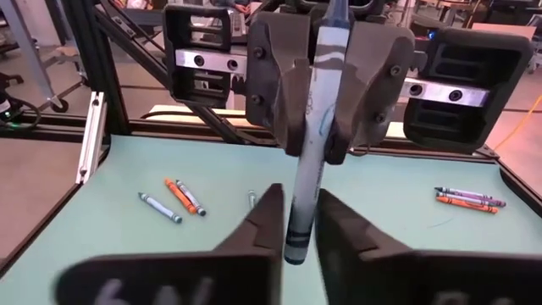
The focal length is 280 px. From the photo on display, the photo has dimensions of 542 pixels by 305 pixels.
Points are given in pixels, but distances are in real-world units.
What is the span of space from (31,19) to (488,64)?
3.724 m

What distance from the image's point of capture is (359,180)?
0.472 metres

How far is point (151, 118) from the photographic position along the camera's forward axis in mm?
562

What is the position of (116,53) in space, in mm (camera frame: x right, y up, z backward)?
(-284, 176, -484)

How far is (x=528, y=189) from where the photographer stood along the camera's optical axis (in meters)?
0.464

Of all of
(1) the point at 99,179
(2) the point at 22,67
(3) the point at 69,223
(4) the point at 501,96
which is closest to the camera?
(4) the point at 501,96

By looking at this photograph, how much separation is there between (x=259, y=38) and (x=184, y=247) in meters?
0.291

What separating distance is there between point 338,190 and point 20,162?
0.530 metres

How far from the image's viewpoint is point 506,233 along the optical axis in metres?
0.400

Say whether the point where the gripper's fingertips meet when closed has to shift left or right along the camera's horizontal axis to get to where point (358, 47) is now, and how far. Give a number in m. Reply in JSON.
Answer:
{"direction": "right", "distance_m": 0.030}

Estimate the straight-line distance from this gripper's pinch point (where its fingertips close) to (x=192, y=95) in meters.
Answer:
0.107

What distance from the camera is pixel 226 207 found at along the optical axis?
40.3 cm

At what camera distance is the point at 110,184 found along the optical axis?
0.422 metres

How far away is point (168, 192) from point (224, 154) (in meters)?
0.125

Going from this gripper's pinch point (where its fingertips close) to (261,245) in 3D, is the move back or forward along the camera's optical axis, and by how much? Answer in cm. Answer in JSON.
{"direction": "back", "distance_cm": 4.6}

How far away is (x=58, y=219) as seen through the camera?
1.187 ft

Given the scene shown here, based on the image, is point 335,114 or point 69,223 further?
point 69,223

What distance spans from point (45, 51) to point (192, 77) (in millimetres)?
3370

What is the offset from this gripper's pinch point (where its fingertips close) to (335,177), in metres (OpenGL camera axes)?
(0.092, -0.024, -0.366)

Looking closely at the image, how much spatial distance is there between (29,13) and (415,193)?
11.968 feet

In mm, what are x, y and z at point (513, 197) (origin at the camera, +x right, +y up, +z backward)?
(407, -77, -466)

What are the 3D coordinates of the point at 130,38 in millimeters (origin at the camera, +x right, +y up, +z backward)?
(-209, 165, -392)

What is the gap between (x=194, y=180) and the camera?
44.4cm

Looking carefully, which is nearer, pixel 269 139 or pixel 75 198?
pixel 75 198

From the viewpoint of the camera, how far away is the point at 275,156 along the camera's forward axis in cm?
51.0

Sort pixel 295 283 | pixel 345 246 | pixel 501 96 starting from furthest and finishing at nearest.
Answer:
pixel 295 283, pixel 501 96, pixel 345 246

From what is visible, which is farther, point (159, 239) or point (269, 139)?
point (269, 139)
